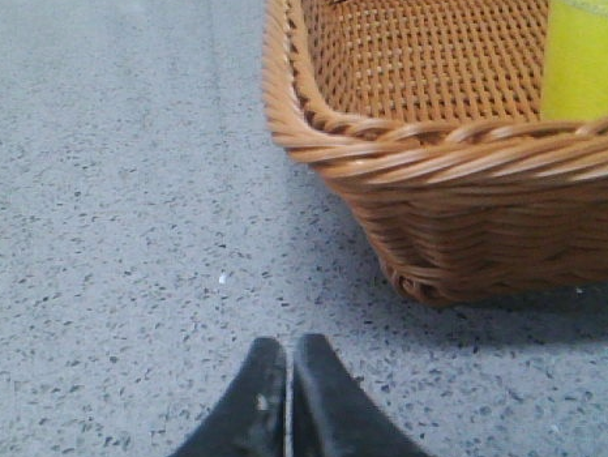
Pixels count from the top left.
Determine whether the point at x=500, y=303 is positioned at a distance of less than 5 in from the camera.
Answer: No
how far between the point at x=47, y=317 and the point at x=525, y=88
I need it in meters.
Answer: 0.222 m
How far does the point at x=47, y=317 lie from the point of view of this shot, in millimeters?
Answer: 204 mm
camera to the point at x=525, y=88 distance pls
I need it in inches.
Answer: 11.6 in
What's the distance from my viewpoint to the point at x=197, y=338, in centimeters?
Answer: 19.2 cm
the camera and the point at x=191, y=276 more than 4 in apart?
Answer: Yes
